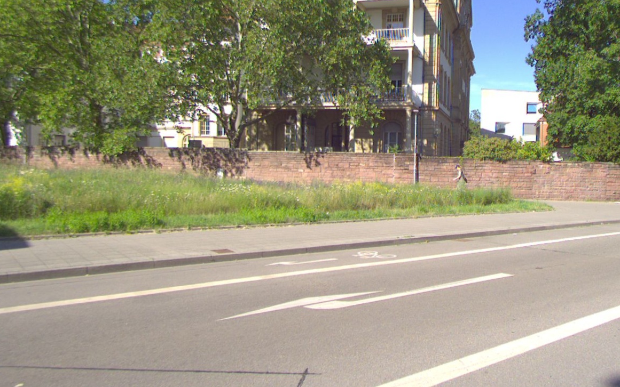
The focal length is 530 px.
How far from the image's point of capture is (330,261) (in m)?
9.49

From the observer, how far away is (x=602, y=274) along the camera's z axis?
8.01 m

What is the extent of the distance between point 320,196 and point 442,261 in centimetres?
765

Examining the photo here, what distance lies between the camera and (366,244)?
11544 mm

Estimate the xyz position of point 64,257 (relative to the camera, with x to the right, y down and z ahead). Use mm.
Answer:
(-3859, 974, 8892)

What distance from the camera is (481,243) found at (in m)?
12.0

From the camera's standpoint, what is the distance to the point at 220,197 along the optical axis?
15.2m

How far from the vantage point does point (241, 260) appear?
9546 mm

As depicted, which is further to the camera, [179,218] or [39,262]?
[179,218]

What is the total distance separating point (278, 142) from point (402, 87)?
11785 millimetres

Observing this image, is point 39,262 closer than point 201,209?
Yes

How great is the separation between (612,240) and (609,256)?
307cm

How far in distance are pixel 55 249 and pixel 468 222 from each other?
35.5 ft

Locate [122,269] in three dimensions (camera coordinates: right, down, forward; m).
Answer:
(-2.92, 1.14, 8.70)

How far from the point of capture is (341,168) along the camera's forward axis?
3066 cm

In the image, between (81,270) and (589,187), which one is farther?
(589,187)

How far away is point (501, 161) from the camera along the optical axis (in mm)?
29104

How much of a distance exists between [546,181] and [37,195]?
1017 inches

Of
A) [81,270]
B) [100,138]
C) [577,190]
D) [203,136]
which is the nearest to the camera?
[81,270]

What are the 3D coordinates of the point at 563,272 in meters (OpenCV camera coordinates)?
(4.10, 1.23, 8.25)

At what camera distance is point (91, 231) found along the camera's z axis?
37.0ft

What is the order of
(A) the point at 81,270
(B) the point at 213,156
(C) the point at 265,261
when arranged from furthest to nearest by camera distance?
(B) the point at 213,156 → (C) the point at 265,261 → (A) the point at 81,270

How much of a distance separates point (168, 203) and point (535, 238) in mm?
9472
